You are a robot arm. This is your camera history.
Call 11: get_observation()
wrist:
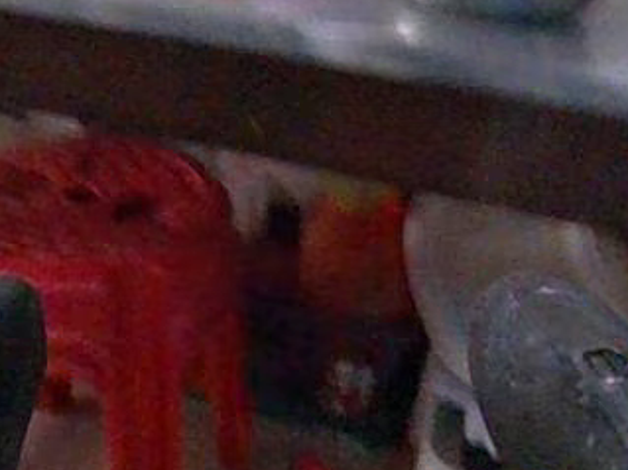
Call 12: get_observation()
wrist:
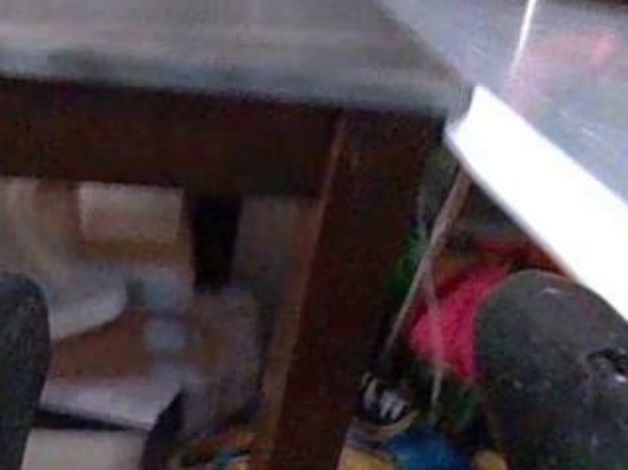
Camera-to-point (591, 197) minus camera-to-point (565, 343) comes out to 30.7 centimetres.
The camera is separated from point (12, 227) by 99.3 centimetres.
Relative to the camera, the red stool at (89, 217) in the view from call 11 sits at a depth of 70.2 centimetres.
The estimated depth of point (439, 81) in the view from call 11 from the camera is 42.5 centimetres.
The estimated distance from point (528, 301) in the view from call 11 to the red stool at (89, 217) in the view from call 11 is 64.6 centimetres.
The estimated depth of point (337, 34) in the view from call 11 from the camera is 43.2 centimetres.
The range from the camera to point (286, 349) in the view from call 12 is 59.9 centimetres.
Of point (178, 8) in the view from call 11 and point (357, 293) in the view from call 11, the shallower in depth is point (178, 8) in the view from call 11.
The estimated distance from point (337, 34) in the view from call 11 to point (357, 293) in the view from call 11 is 65.2 centimetres.
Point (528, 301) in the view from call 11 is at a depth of 9.7 centimetres.
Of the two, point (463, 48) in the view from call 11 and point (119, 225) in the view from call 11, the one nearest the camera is point (463, 48) in the view from call 11.
